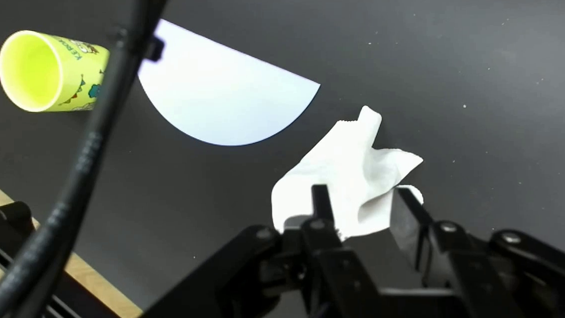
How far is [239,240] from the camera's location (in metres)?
0.116

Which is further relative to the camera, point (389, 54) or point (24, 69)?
point (24, 69)

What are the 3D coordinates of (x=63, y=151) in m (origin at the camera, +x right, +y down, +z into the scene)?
(-0.317, -0.011, 0.544)

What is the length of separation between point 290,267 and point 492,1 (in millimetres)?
379

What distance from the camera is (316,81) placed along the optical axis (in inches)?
16.83

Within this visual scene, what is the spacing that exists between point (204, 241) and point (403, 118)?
30.5cm

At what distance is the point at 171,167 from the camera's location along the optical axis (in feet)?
1.635

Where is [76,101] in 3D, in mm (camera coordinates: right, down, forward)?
(-243, -68, 444)

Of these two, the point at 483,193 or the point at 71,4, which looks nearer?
the point at 483,193

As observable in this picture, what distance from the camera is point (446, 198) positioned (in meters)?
0.407

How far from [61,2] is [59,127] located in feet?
0.552

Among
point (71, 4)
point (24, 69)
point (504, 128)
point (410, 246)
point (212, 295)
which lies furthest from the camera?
point (71, 4)

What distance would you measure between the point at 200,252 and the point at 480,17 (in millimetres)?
440

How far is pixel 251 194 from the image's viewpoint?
0.473m

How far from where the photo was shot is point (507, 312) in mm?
76

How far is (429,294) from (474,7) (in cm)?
37.2

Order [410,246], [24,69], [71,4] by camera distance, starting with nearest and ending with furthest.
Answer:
1. [410,246]
2. [24,69]
3. [71,4]

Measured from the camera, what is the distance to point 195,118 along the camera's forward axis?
1.561 feet

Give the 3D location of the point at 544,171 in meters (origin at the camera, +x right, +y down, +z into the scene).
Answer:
(0.276, 0.013, 0.376)

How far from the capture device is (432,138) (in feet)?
1.318

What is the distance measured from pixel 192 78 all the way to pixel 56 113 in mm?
222

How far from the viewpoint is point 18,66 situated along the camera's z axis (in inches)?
17.32

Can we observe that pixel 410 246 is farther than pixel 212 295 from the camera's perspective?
Yes
